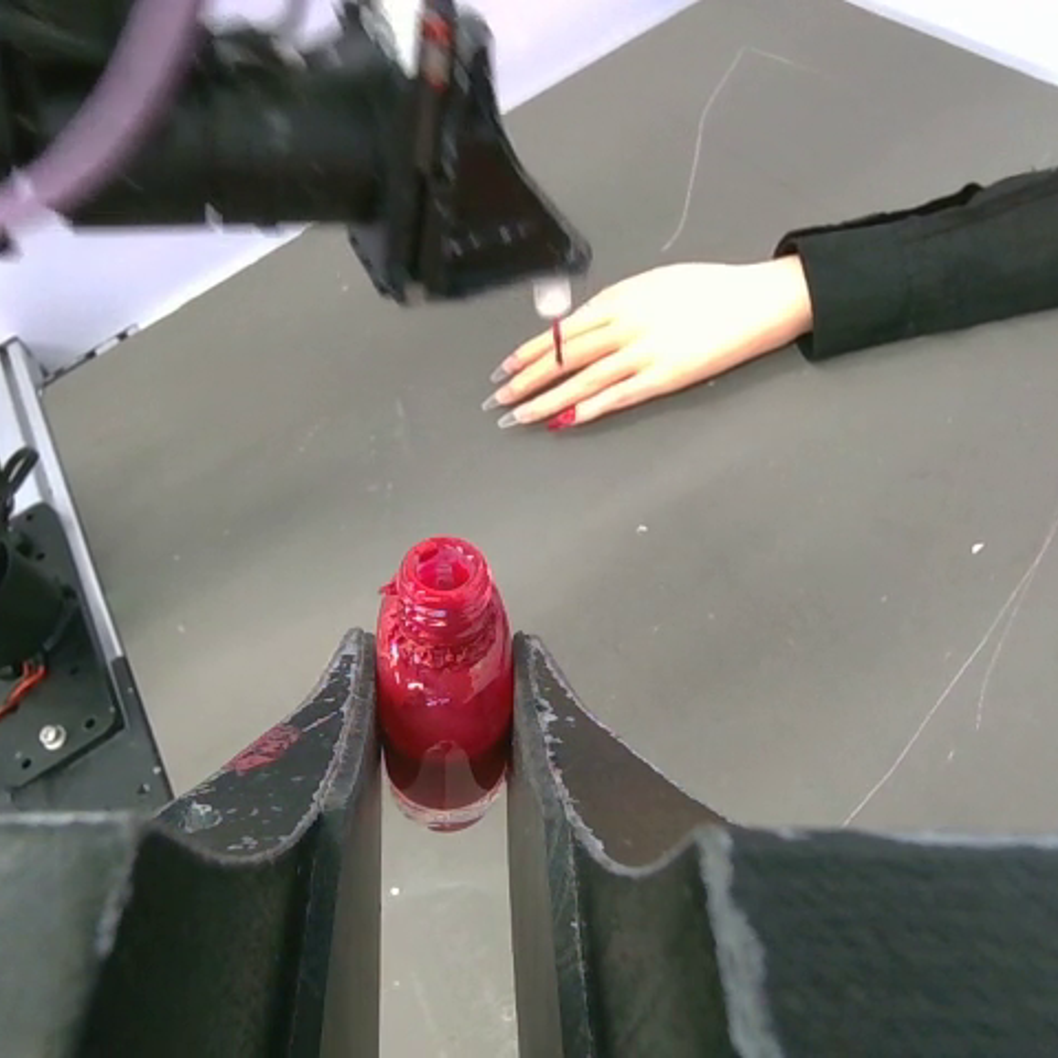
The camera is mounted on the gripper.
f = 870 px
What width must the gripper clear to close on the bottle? About 1.9 cm.
